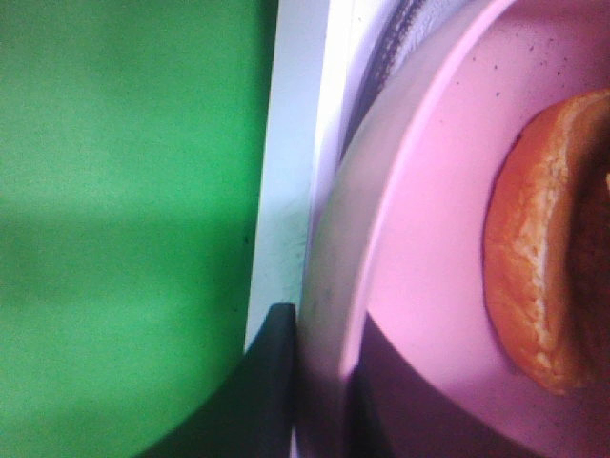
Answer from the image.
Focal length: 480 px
- Give me the range from the camera to pixel (241,122). Reply in plain English.
- From the viewpoint of this photo, pixel (241,122) is 165 millimetres away.
- I'd like the distance from the camera to pixel (242,348). Reply in plain English.
- In camera coordinates, pixel (242,348) has a depth of 176 millimetres.
- What's the depth to pixel (599,184)? Reply in plain English.
- Pixel (599,184) has a depth from the camera of 148 millimetres.
- How far back from the lens is pixel (359,246)? Reply in plain English.
- Looking through the camera, pixel (359,246) is about 87 millimetres away.
